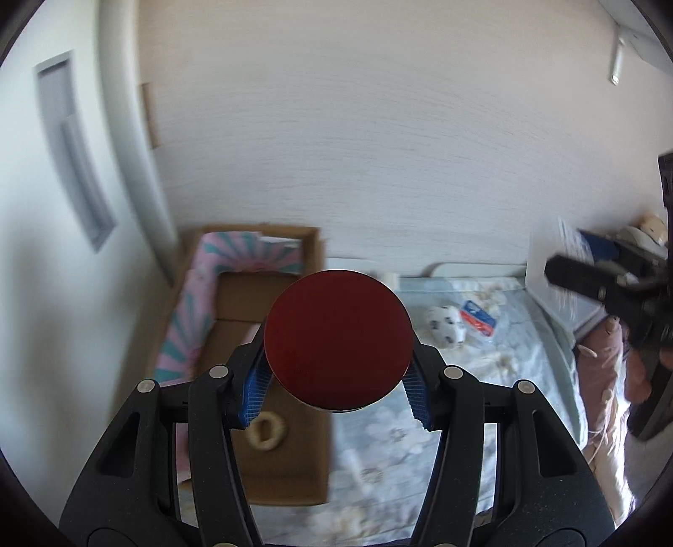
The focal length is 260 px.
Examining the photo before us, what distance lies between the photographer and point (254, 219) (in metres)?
0.35

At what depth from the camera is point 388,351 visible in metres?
0.09

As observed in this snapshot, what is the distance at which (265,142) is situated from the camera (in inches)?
10.65

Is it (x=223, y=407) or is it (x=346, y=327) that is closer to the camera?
(x=223, y=407)

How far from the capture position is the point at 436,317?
14.47 inches

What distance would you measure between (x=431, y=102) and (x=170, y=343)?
0.41 m

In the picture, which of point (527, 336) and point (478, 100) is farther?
point (527, 336)

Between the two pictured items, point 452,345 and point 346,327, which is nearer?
point 346,327

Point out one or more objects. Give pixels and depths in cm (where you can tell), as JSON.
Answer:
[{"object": "cardboard box", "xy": [290, 455], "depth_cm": 24.1}, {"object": "grey recessed panel", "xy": [76, 156]}, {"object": "spotted ball", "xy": [446, 328], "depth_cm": 35.7}, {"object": "red round tin", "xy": [337, 342], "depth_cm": 8.7}, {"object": "red-blue pack", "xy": [478, 318], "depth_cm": 39.3}, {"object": "bed", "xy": [453, 357], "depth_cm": 36.0}]

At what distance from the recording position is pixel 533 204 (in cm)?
34.7

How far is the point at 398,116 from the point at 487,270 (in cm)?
34.2

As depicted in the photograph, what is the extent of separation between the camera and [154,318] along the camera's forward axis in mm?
319

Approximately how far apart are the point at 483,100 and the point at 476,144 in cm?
6.4

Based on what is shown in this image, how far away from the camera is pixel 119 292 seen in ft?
0.77

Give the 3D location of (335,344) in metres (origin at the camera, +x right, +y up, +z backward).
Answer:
(0.000, -0.026, -0.087)

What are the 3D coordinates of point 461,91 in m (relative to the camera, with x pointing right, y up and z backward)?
(0.152, 0.213, -0.232)

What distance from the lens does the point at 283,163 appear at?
0.958ft

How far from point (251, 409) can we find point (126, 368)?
0.30 meters
